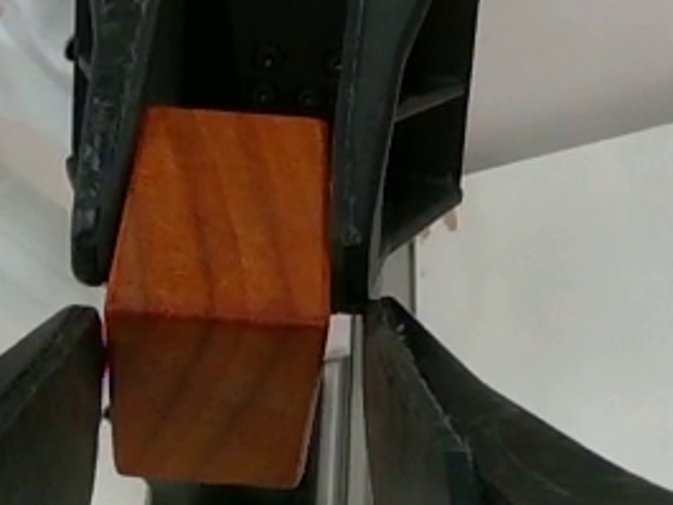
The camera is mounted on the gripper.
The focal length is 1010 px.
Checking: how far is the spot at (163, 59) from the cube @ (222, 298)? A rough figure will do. That's roughly 6 centimeters.
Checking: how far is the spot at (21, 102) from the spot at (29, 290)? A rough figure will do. That's roughly 13 centimeters.
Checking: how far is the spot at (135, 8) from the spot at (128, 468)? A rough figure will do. That's roughly 8 centimeters.
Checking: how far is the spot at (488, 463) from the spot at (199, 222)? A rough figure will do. That's roughly 7 centimeters.
